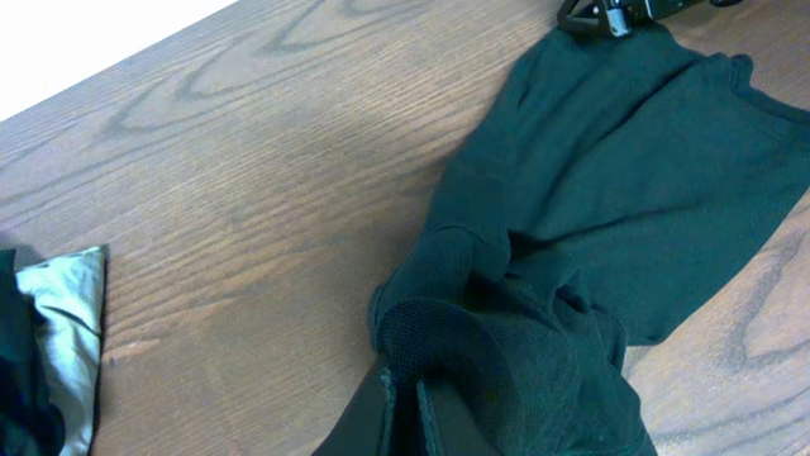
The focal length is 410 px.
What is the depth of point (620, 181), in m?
0.334
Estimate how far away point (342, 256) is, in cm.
34.8
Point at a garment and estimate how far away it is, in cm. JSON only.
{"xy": [623, 184], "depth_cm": 33.3}
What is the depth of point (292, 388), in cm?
31.5
